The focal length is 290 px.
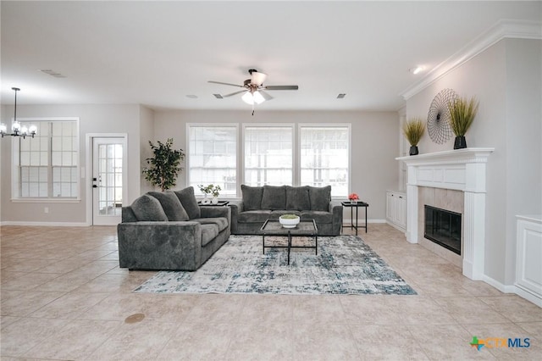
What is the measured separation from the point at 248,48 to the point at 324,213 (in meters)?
3.37

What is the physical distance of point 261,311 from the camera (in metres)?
2.56

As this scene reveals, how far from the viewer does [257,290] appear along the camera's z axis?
119 inches

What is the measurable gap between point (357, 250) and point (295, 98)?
323 centimetres

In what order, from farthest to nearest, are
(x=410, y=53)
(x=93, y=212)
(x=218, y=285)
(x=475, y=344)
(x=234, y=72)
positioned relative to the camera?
1. (x=93, y=212)
2. (x=234, y=72)
3. (x=410, y=53)
4. (x=218, y=285)
5. (x=475, y=344)

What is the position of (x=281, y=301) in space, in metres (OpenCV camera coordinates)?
(0.10, 1.16, 2.77)

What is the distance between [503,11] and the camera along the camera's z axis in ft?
8.98

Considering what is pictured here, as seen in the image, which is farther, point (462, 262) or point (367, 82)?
point (367, 82)

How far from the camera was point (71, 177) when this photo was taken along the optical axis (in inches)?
268

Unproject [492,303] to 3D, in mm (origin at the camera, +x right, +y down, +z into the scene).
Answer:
(2092, 1164, 2725)

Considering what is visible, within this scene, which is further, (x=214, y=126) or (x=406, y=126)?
(x=214, y=126)

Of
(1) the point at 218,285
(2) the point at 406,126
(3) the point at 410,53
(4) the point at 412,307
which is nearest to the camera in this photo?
(4) the point at 412,307

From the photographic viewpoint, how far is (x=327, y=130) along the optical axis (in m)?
7.17

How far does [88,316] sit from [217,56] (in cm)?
322

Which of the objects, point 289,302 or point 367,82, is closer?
point 289,302

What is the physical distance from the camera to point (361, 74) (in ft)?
14.9

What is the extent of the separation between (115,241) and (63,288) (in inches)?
86.5

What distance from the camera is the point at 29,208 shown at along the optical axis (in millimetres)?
6734

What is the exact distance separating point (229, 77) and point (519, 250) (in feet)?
14.2

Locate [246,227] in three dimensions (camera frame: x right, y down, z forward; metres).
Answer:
(-0.50, 0.94, 5.74)

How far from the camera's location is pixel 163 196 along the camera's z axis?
13.9 feet

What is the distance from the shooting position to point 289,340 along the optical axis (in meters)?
2.12

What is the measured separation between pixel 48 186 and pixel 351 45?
728 cm
